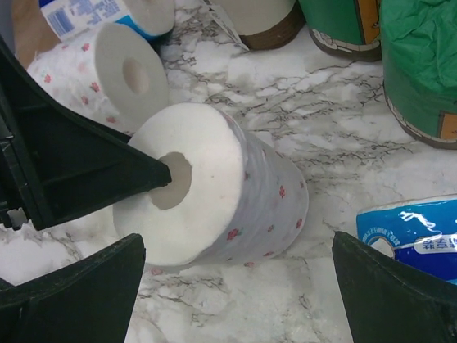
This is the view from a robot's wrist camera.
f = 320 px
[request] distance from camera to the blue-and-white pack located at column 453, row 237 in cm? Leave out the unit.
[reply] 15.7
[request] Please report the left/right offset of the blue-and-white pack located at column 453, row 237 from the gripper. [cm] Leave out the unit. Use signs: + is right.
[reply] 10.6
